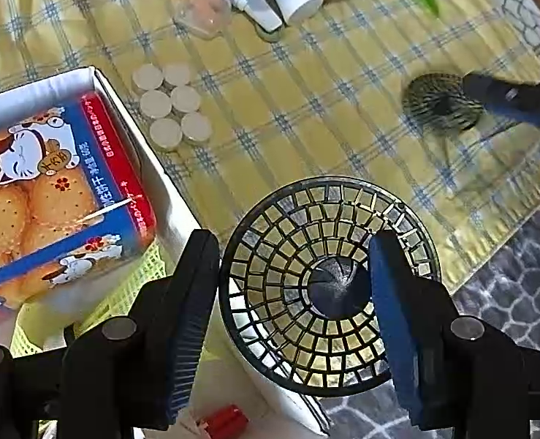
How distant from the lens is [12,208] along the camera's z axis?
155mm

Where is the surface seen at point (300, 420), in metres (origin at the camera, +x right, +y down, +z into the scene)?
(0.012, 0.087, 0.182)

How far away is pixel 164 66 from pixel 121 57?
0.097 feet

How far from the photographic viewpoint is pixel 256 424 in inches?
8.45

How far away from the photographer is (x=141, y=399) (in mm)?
73

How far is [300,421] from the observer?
0.600ft

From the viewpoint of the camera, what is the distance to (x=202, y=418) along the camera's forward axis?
0.713 ft

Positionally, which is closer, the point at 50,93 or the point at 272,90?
the point at 50,93

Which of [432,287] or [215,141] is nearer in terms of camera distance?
[432,287]

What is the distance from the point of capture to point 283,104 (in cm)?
28.7

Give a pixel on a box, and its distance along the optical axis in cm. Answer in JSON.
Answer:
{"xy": [156, 175], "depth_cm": 17.8}

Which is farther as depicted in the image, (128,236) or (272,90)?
(272,90)

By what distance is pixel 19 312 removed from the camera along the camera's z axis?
0.168 m

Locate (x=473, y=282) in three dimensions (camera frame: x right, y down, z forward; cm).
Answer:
(13.9, 4.8, 29.0)

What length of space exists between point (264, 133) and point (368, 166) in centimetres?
7.3

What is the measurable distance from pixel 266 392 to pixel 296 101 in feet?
0.596

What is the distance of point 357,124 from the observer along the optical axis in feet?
0.978

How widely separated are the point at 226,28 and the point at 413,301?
0.831ft
